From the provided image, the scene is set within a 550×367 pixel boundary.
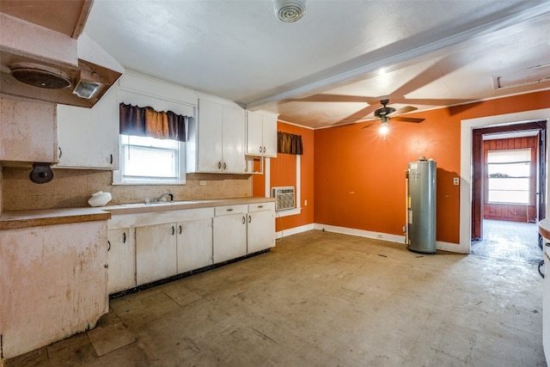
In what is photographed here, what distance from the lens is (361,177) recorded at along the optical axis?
5402 millimetres

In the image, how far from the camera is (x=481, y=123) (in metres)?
3.99

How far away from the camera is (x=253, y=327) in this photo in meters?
2.10

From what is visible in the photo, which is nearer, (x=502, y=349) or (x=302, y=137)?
(x=502, y=349)

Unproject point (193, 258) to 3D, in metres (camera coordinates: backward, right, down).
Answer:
(-3.21, -1.07, 0.98)

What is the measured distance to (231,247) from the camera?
3.66 m

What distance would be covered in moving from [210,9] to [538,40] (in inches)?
117

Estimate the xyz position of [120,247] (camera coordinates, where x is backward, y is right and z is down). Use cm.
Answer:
(-261, -165, 68)

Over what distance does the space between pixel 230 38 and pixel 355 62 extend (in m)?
1.39

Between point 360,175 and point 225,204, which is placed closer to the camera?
point 225,204

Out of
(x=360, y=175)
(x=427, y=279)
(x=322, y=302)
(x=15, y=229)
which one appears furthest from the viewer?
(x=360, y=175)

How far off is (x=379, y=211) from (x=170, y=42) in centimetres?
466

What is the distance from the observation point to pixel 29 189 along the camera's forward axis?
8.24 feet

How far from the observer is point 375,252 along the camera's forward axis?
4223mm

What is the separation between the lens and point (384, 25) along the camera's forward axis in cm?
210

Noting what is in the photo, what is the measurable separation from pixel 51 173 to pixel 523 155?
34.2 feet

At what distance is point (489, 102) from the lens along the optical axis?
394 centimetres

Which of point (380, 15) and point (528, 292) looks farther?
point (528, 292)

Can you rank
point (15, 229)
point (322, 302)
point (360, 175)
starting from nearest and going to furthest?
point (15, 229) → point (322, 302) → point (360, 175)

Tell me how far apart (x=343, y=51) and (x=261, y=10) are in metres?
1.02

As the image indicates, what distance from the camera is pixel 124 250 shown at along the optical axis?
263cm

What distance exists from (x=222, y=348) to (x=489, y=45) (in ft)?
11.8

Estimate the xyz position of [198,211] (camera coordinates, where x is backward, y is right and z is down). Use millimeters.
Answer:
(-3289, -1022, 381)
